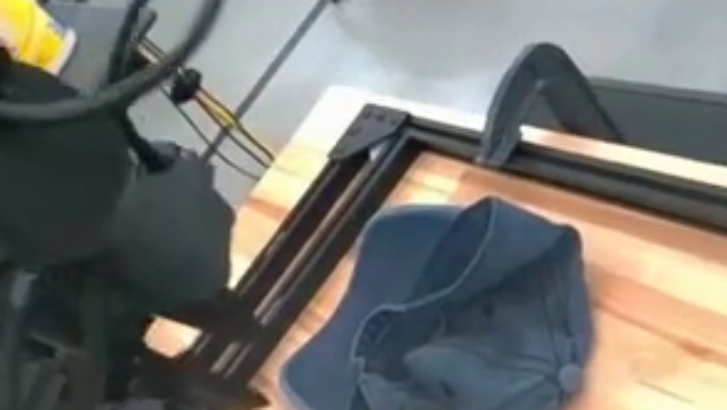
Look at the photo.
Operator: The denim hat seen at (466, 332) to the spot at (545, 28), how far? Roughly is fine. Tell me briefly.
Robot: Approximately 1784 millimeters.
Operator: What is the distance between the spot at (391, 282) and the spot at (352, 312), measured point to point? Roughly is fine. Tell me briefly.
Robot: Around 45 millimeters.
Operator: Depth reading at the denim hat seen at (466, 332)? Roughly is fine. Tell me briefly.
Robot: Depth: 526 millimeters.
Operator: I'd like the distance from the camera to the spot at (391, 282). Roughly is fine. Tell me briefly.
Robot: Roughly 584 millimeters from the viewpoint.
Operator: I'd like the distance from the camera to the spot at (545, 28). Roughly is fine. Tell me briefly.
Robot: 2193 millimeters.
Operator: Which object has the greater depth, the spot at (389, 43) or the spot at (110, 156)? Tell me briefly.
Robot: It's the spot at (389, 43).
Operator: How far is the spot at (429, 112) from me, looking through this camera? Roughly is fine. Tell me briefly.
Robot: The depth is 694 millimeters.
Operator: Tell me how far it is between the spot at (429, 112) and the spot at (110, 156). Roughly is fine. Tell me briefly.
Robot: They're about 450 millimeters apart.
